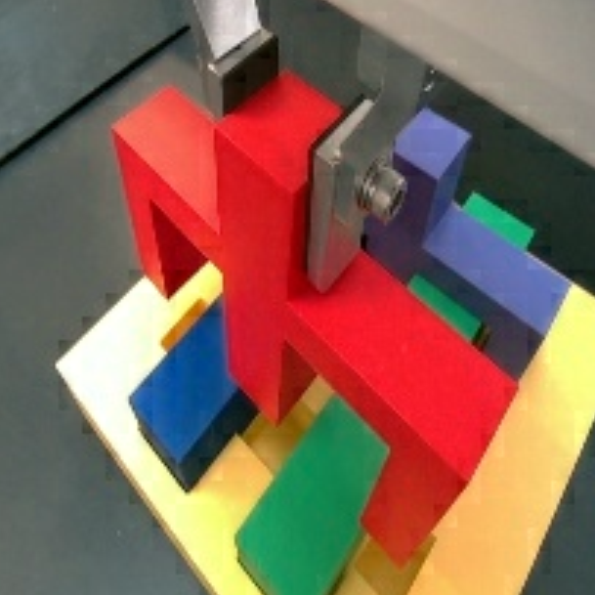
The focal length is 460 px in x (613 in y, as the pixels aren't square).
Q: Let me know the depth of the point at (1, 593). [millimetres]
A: 237mm.
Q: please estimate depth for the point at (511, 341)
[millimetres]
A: 225mm.
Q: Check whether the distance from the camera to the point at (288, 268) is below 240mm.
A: Yes.
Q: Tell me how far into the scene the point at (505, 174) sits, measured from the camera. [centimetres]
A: 35.4cm.
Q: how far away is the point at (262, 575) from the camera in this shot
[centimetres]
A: 17.6cm.
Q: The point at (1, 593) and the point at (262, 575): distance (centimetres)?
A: 16.8cm.
